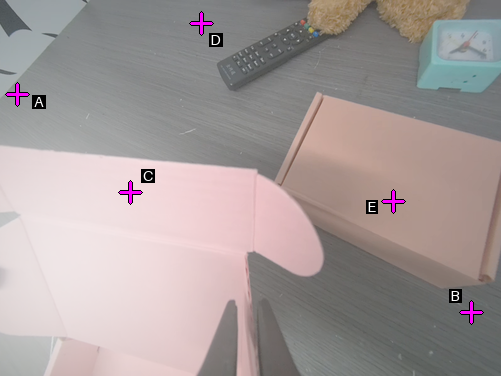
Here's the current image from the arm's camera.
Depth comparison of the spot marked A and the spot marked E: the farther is the spot marked A.
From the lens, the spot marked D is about 14.1 in away.
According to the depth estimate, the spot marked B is 6.3 in from the camera.
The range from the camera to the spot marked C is 3.8 in.
